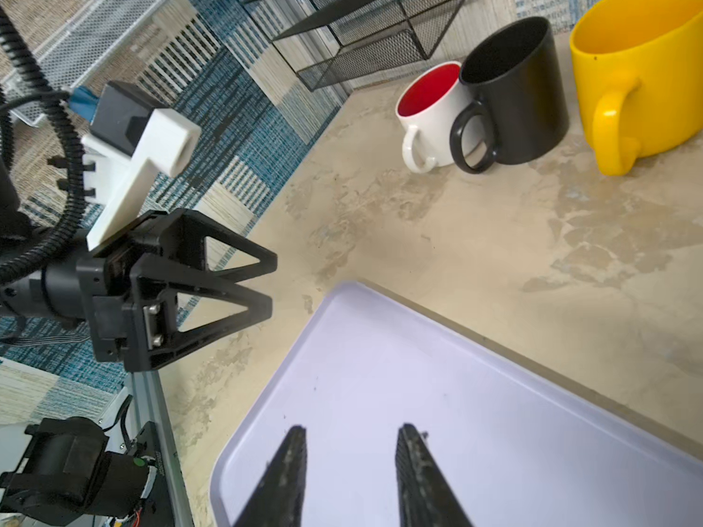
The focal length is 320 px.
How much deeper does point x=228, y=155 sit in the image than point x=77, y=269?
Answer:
52.9 centimetres.
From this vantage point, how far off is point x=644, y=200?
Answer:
24.5 centimetres.
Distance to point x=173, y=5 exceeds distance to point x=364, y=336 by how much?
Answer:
25.0 centimetres.
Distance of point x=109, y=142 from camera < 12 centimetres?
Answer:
No.
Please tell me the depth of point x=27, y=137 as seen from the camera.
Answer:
51.3 centimetres.
